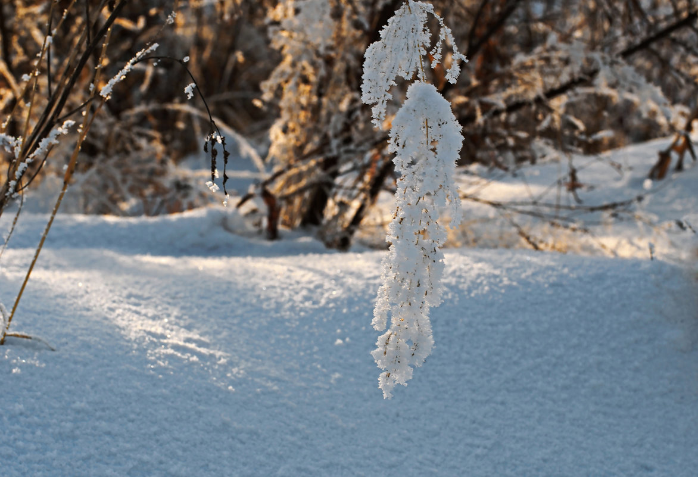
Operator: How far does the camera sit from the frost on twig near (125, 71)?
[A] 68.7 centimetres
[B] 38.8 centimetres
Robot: A
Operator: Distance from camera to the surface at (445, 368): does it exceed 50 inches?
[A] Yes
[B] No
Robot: B
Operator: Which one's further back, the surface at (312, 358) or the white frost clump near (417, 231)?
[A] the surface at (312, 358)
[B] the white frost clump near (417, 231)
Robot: A
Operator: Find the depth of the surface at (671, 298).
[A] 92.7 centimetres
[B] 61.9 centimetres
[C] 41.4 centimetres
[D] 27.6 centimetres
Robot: A
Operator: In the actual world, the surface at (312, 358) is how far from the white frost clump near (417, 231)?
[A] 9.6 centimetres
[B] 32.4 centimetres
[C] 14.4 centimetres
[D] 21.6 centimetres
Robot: B
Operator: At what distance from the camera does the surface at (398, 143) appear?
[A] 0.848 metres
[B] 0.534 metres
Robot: B
